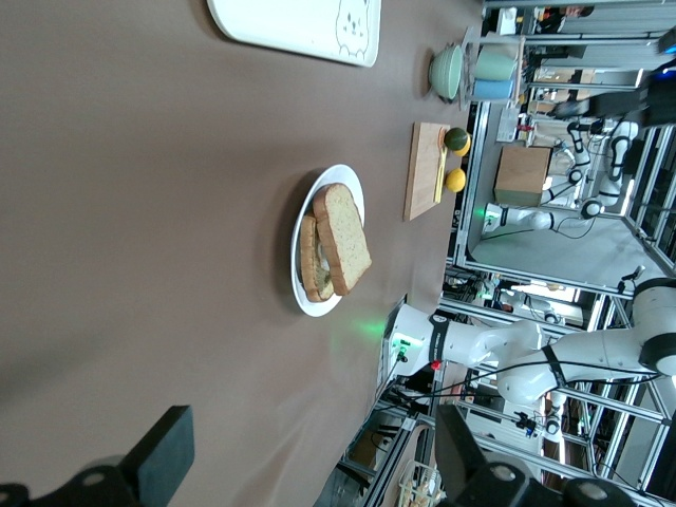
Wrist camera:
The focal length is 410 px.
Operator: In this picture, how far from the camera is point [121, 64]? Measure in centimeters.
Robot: 29.4 cm
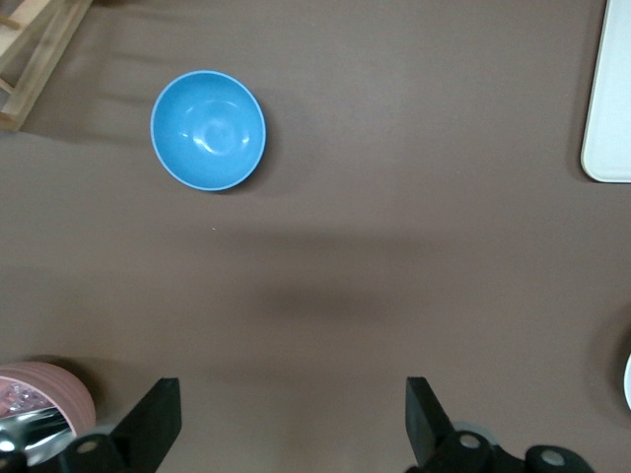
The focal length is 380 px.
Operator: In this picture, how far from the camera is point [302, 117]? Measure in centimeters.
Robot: 48.4 cm
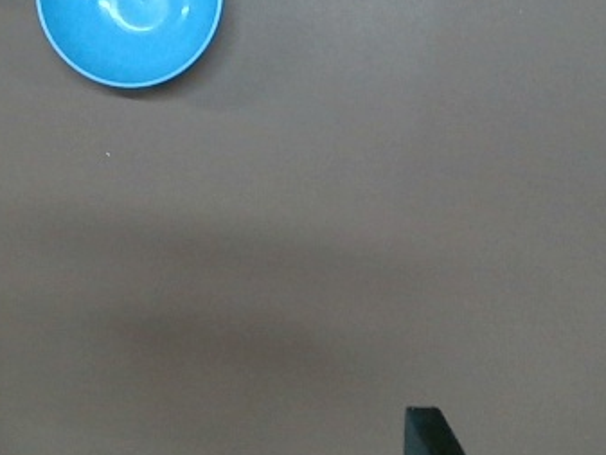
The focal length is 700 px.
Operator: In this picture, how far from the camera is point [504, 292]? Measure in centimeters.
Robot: 59.3 cm
